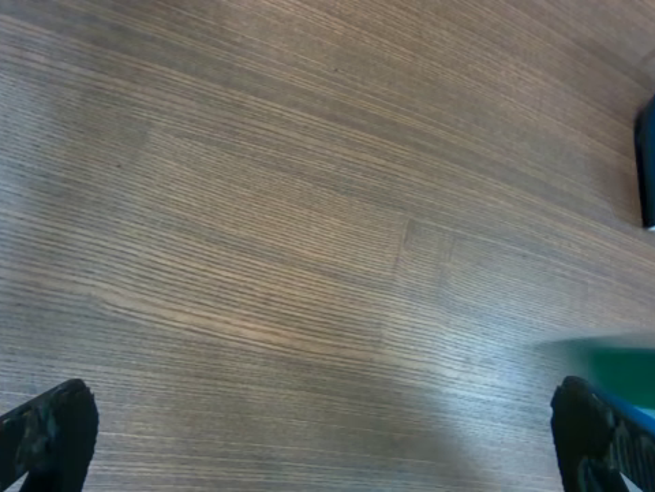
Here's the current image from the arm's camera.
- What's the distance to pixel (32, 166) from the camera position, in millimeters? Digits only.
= 218
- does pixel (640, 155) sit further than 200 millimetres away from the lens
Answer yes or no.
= yes
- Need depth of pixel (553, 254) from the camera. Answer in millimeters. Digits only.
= 335
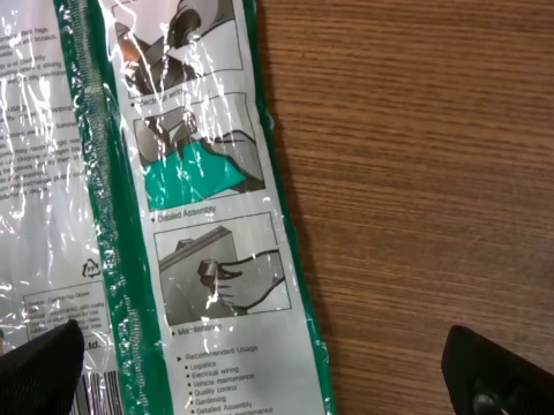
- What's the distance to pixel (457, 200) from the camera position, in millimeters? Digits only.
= 155
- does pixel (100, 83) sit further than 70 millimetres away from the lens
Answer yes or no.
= yes
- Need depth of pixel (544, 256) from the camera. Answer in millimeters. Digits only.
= 153
